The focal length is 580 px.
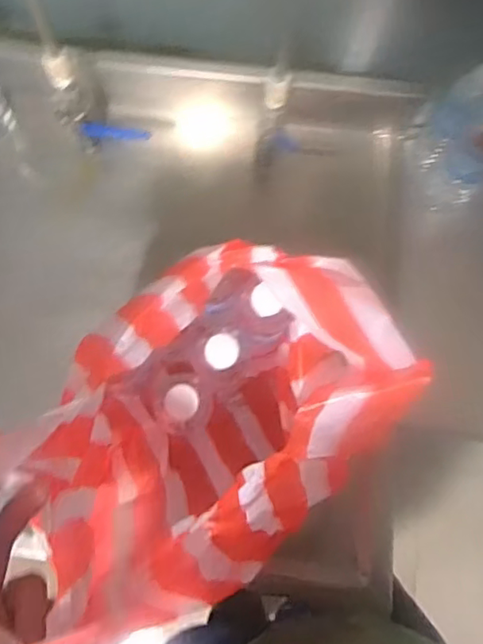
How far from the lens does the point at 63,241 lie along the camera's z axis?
0.832 meters

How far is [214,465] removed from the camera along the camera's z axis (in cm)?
69.6

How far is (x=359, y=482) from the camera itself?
71.4 centimetres

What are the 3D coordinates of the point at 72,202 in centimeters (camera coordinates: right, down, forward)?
(-25.2, -17.9, 83.5)

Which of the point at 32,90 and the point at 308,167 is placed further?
the point at 308,167

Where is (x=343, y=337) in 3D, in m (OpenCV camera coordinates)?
(0.086, 0.012, 0.506)

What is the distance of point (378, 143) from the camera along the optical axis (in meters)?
0.816

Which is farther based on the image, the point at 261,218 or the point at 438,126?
the point at 261,218

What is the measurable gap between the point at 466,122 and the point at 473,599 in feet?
4.343

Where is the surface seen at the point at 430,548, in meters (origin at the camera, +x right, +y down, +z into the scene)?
(0.487, 0.582, 1.631)

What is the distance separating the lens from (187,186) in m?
0.899

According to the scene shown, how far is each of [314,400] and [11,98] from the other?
24.27 inches

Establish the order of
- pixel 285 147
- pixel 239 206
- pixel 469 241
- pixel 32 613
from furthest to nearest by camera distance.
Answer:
pixel 239 206 → pixel 469 241 → pixel 285 147 → pixel 32 613

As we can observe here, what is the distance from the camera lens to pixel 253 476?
0.485 meters

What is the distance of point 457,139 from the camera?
0.741 metres

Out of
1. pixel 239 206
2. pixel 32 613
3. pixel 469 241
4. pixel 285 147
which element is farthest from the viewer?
pixel 239 206

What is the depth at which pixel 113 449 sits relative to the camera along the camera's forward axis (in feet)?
2.240

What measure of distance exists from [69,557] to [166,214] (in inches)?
24.05

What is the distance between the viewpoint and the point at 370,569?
69.2 centimetres

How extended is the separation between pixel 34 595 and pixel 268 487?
19.9cm

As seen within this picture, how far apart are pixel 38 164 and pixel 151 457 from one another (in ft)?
1.477

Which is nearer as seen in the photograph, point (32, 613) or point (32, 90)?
point (32, 613)

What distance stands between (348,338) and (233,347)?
0.109 metres
